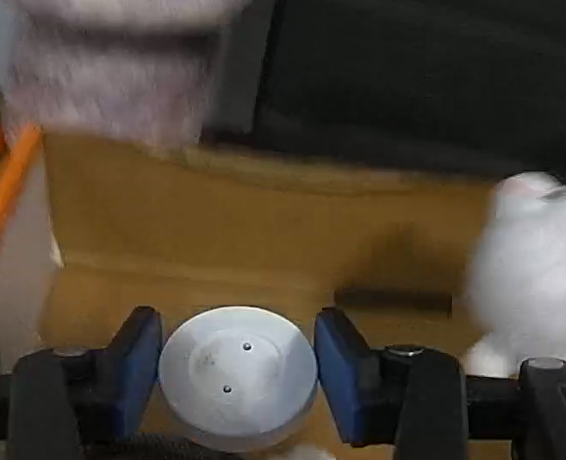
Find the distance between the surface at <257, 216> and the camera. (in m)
roughly 0.258 m
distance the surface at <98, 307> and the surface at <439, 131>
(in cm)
roughly 17.0 cm
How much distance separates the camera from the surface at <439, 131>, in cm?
roughly 28.9 cm
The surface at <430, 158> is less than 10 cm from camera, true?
nope
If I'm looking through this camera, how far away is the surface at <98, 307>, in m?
roughly 0.254 m
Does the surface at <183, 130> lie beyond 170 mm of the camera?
yep
